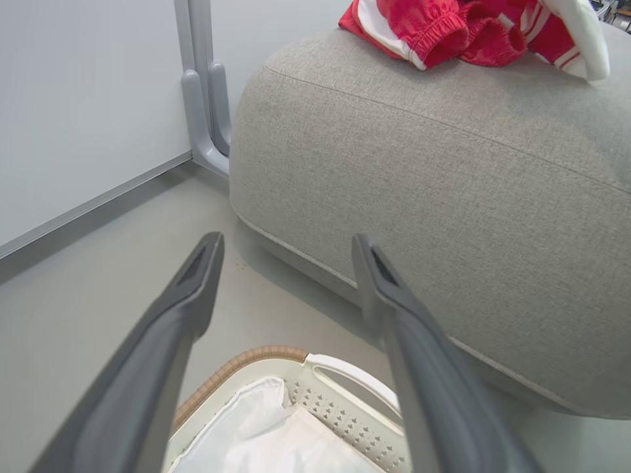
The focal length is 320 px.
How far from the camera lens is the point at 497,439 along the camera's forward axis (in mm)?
56

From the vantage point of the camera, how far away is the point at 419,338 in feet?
0.246

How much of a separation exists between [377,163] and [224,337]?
32.5cm

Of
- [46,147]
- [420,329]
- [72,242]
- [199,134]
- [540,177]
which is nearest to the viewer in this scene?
[420,329]

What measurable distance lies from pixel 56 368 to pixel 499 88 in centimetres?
60.9

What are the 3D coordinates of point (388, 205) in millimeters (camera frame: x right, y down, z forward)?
(72, -31, 331)

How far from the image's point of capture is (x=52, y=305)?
0.445 meters

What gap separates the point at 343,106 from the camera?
0.325 meters

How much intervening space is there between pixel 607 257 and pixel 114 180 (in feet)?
2.150

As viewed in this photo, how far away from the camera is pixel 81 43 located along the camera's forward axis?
0.391 meters

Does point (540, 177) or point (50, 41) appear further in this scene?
point (50, 41)

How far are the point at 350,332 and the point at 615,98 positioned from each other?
40.7 cm

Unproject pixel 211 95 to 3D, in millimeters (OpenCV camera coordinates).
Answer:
(-213, -292, 634)

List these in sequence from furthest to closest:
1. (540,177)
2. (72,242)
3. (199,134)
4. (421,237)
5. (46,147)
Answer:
(199,134), (72,242), (46,147), (421,237), (540,177)

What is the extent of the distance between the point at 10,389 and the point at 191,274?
0.486 metres

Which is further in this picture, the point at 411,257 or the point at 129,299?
the point at 129,299

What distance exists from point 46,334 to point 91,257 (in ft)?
0.475

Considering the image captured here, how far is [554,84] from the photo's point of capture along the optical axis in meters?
0.322

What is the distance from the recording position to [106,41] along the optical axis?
41.7cm

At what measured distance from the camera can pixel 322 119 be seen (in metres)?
0.333

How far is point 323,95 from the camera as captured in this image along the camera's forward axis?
0.333m

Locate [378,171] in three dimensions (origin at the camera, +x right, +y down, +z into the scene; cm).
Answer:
(6.2, -6.4, 32.1)

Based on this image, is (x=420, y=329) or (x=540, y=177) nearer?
(x=420, y=329)
